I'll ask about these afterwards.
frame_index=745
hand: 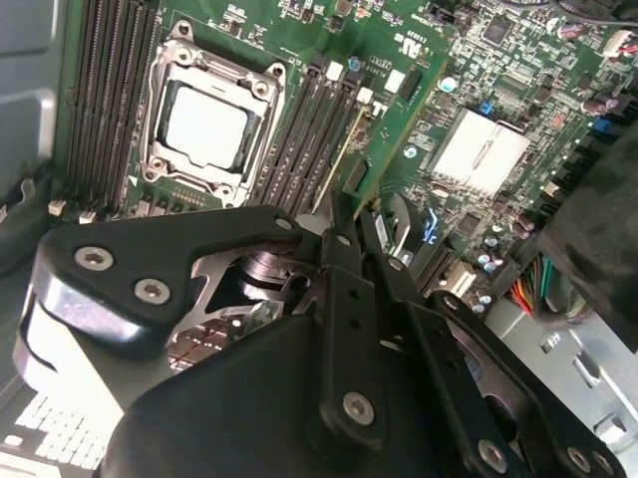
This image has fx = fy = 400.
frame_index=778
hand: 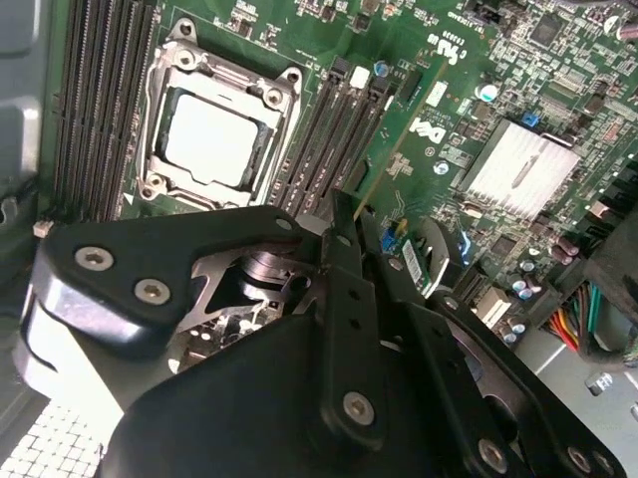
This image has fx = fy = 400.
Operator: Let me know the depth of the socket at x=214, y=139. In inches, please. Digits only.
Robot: 8
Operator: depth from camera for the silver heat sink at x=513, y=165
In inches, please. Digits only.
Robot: 8
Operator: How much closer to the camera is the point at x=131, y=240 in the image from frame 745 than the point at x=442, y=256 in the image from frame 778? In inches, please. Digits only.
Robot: 4
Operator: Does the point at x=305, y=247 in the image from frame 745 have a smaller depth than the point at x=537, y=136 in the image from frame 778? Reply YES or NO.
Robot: YES.
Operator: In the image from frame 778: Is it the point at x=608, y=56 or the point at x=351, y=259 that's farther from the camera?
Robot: point at x=608, y=56
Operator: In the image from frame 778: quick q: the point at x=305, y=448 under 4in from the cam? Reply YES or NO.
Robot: YES.
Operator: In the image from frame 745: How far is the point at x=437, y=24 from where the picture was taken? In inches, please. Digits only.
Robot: 8
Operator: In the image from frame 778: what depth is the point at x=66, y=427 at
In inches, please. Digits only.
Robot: 9
